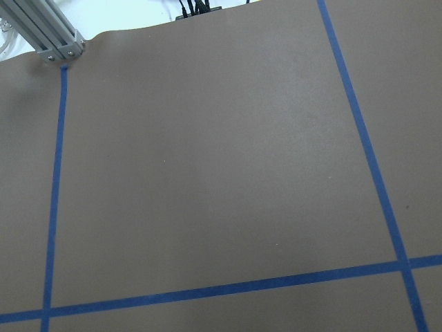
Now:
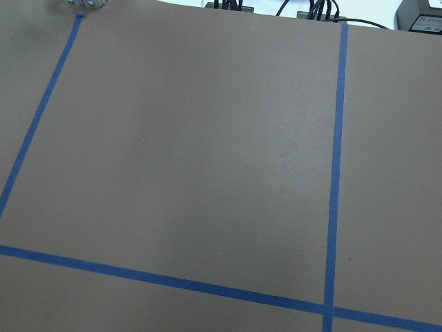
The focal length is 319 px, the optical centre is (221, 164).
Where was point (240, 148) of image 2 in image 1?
[259, 137]
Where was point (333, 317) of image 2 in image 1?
[412, 270]
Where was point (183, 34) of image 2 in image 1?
[166, 51]
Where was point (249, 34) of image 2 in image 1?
[229, 29]
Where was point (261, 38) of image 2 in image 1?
[241, 28]
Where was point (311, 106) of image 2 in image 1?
[313, 74]
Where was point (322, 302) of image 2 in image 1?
[395, 259]
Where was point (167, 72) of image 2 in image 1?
[164, 90]
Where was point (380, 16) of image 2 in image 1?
out of view
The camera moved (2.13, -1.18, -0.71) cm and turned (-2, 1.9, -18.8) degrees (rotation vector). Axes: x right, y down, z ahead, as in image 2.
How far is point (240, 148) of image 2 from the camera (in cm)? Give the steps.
Same point in image 1: (259, 137)
Lens distortion: small
With the camera's turn undone = (259, 137) rotated by (2, -1.9, 18.8) degrees = (257, 138)
Parallax in x = 257 - 240 = 17 px
Pixels from centre = 257 - 221 = 36 px
Depth = (focal length × move right - pixels from centre × move ahead) / parallax = (319 × 2.13 - 36 × (-0.71)) / 17 = (679.47 - (-25.56)) / 17 = 705.03 / 17 = 41.5 cm
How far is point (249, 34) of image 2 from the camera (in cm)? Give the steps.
Same point in image 1: (229, 29)
Lens distortion: small
With the camera's turn undone = (229, 29) rotated by (2, -1.9, 18.8) degrees = (264, 24)
Parallax in x = 264 - 249 = 15 px
Pixels from centre = 264 - 221 = 43 px
Depth = (focal length × move right - pixels from centre × move ahead) / parallax = (319 × 2.13 - 43 × (-0.71)) / 15 = (679.47 - (-30.53)) / 15 = 710 / 15 = 47.3 cm
